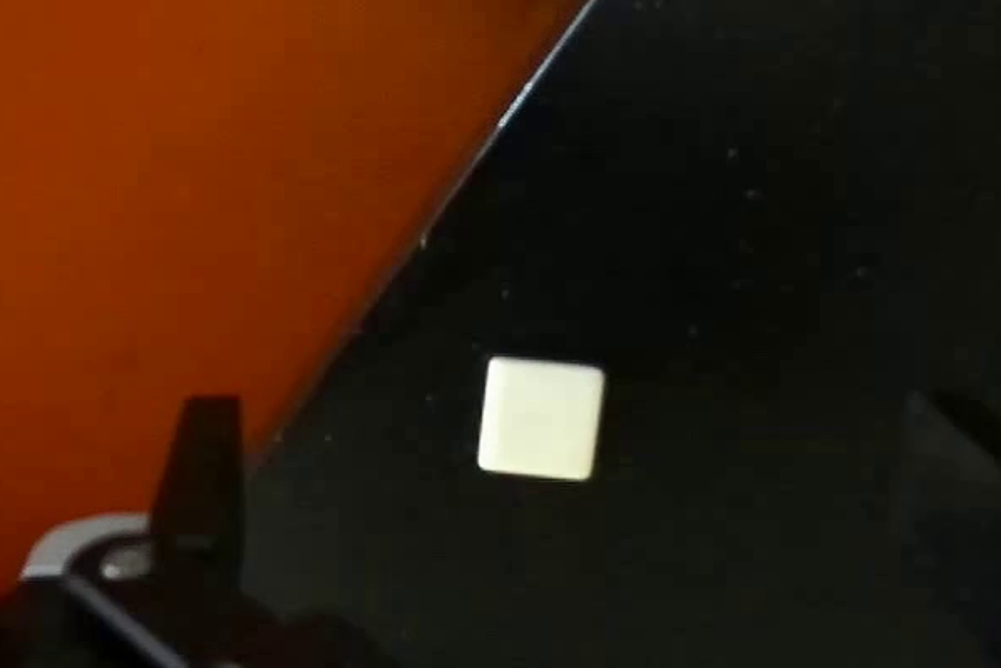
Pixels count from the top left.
### Tell me how wide the pale small block is. (Unit: centimeters)
2.0cm

